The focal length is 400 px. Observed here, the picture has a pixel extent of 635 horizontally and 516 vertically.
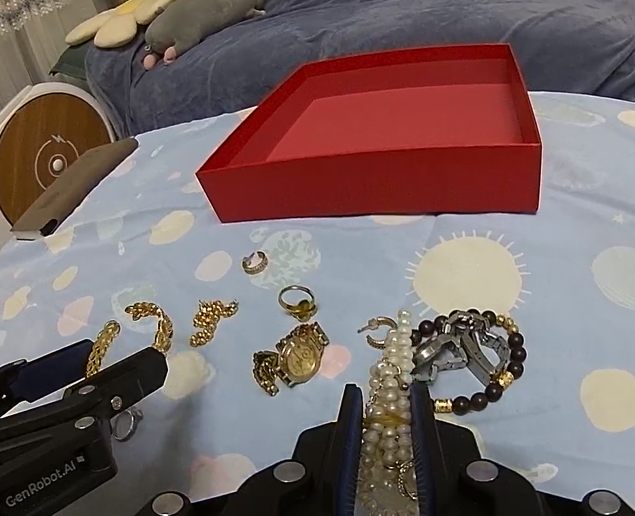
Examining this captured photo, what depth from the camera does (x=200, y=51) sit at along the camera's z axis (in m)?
1.03

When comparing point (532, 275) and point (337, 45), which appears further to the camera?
point (337, 45)

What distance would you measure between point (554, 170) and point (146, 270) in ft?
1.07

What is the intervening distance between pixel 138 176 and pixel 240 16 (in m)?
1.00

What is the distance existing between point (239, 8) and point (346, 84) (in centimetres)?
100.0

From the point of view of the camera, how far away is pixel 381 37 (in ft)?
2.53

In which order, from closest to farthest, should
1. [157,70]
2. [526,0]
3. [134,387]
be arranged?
1. [134,387]
2. [526,0]
3. [157,70]

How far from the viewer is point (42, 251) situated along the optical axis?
0.42 m

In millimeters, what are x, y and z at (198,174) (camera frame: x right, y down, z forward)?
(-91, -64, 291)

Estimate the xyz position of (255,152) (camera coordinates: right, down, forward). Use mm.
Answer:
(-60, -98, 363)

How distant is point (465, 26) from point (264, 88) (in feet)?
1.63

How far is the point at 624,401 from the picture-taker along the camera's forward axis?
13.0 cm

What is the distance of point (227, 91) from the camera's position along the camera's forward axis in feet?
3.23

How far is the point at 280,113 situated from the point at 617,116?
0.34 metres

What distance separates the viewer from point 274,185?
277mm

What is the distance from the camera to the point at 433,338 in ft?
0.56

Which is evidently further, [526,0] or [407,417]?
[526,0]

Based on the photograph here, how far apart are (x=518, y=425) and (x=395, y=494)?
3.00 inches

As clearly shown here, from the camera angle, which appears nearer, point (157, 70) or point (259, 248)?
point (259, 248)

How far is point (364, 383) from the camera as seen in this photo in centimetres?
18.3

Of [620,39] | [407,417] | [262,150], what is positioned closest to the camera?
[407,417]

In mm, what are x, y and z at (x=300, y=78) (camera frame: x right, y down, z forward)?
(-26, -210, 439)

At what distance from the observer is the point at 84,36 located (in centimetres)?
107.6
